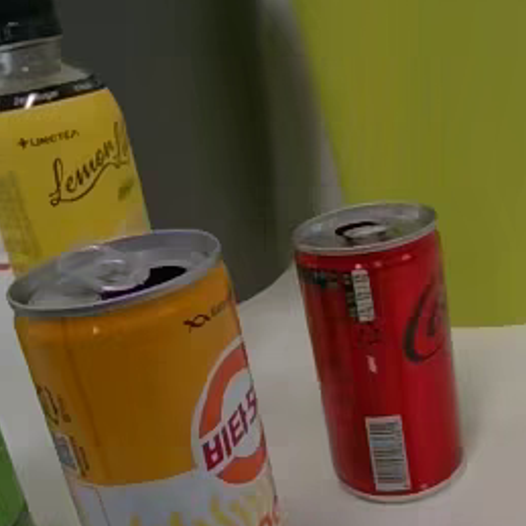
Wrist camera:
[request] Guess how far the light green bin at x=496, y=43 is from the lens. No need to be exact.
[reply] approx. 0.37 m
[request] Across, is the red can at x=374, y=297 bigger than 0.12 m?
[reply] no
[request] Longest visible extent of the red can at x=374, y=297? No need to be exact.
[reply] approx. 0.11 m
[request] How far apart are the red can at x=374, y=297 and the orange can at x=145, y=382 in real space, point to point? No need to be exact.
[reply] approx. 0.11 m
[request] What's nearer the camera in this picture, the yellow bottle or the gray bin at x=177, y=39?
[reply] the yellow bottle
